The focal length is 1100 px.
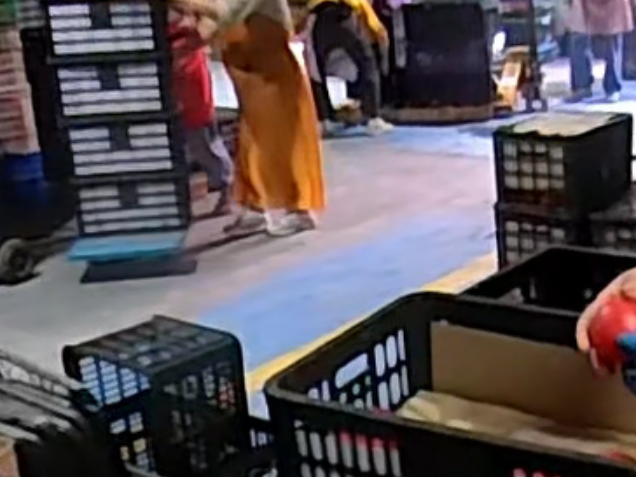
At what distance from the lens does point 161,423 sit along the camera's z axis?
8.488 feet

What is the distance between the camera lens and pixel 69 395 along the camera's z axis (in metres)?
2.294

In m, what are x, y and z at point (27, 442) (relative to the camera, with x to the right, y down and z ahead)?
(-0.510, 0.362, 2.010)

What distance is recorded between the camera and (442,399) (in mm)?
1375

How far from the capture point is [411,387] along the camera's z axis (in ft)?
4.550

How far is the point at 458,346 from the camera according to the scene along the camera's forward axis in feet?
4.567

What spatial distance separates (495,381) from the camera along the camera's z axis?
4.527 feet

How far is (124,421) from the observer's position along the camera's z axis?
8.740 feet

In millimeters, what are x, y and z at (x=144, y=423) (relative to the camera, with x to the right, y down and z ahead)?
(-402, 433, 2627)

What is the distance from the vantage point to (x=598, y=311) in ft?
3.651

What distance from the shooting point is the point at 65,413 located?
2.204m
